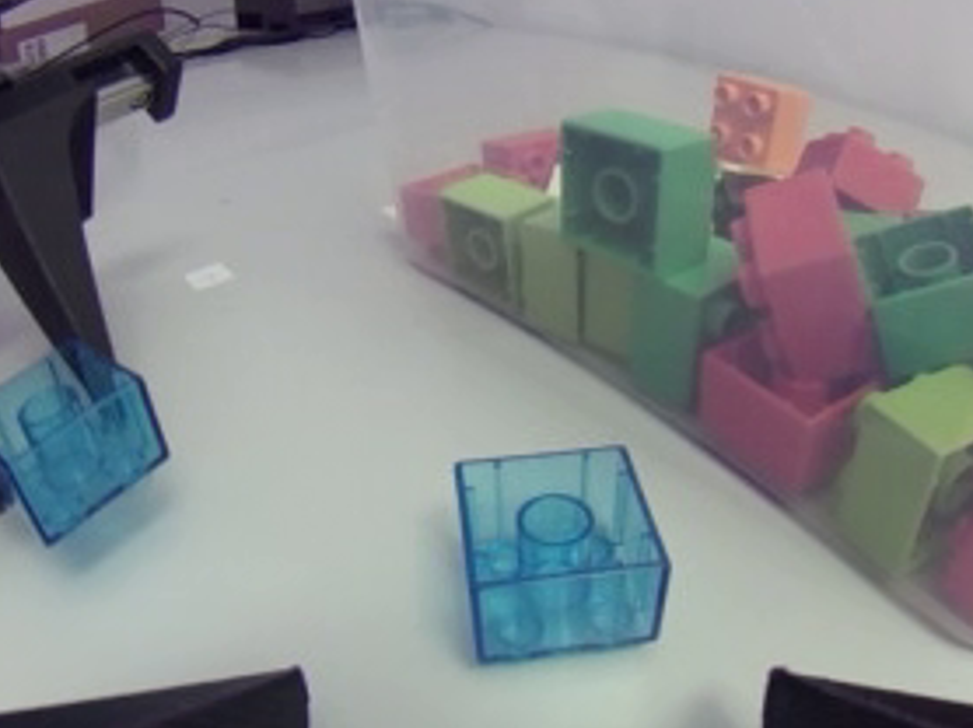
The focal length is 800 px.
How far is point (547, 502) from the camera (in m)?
0.138
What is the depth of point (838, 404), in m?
0.137
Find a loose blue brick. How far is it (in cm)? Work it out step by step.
Position in the image: (561, 554)
Opposite edges: (551, 453), (576, 651)
Size in the image = √((576 − 551)² + (651 − 453)²) = 200 px
True size ≈ 3.5 cm
Depth = focal length × true size ÷ size in the image = 800 × 3.5 ÷ 200 = 14.0 cm
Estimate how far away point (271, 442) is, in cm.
18.6
